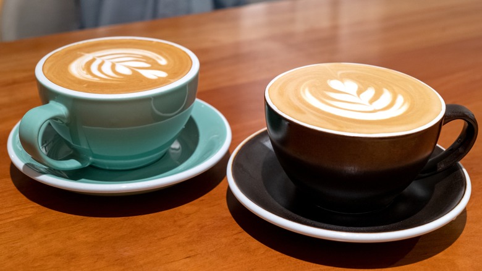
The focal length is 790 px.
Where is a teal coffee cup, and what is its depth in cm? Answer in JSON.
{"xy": [112, 102], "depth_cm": 52.0}
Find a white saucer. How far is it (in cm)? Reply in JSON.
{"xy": [329, 225], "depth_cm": 48.2}
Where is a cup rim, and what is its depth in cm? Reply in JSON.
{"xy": [355, 133], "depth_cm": 46.4}
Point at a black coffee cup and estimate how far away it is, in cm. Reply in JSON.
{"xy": [358, 152], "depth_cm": 46.8}
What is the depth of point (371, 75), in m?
0.54
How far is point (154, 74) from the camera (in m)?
0.56
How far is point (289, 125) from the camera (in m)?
0.48
